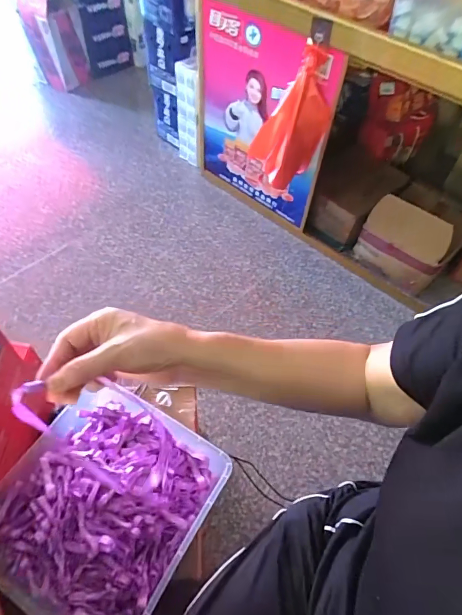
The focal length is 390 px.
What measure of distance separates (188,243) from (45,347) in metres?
0.641

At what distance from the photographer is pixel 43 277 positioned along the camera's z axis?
54.94 inches

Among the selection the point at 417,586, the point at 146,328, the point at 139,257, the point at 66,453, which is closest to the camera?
the point at 417,586

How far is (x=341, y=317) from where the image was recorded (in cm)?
137.5

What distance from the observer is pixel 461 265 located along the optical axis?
146.3 cm

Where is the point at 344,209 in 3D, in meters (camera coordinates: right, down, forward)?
(0.440, -0.378, 1.487)

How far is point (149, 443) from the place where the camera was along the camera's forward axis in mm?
672

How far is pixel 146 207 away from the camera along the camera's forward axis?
1661mm

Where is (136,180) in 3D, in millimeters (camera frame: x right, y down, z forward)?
(-432, -582, 1790)

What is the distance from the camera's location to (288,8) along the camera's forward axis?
3.733ft

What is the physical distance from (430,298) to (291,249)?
55.7 centimetres

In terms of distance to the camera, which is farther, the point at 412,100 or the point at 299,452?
the point at 412,100

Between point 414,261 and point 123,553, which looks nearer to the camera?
point 123,553

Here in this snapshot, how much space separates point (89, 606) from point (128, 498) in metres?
0.142

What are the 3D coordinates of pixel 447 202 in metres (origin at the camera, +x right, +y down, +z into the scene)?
(0.802, -0.391, 1.416)

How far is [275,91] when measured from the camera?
4.443 feet

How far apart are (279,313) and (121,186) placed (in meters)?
0.958

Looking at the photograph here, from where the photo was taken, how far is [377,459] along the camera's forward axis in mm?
1062

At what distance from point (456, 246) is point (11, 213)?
1.800 meters

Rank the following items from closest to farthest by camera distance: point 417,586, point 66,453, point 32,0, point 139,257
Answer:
point 417,586 → point 66,453 → point 139,257 → point 32,0

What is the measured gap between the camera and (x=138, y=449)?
66.0 cm

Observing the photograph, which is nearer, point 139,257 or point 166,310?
point 166,310

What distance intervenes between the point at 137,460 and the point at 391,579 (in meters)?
0.447
